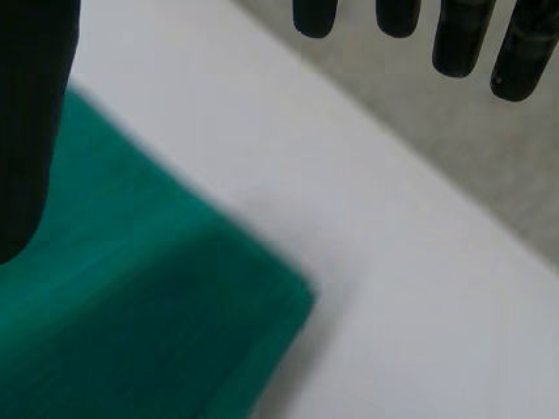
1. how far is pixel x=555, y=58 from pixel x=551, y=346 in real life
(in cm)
About 29.4 centimeters, straight-line.
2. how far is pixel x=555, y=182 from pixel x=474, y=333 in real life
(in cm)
About 25.2 centimeters, straight-line.
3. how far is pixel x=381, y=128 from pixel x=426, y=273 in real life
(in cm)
About 22.7 centimeters, straight-line.
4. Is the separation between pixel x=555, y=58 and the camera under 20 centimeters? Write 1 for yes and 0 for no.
0
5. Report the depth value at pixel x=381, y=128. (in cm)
Close to 61.3 centimeters.
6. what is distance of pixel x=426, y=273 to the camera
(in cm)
That's 44.3 centimeters.
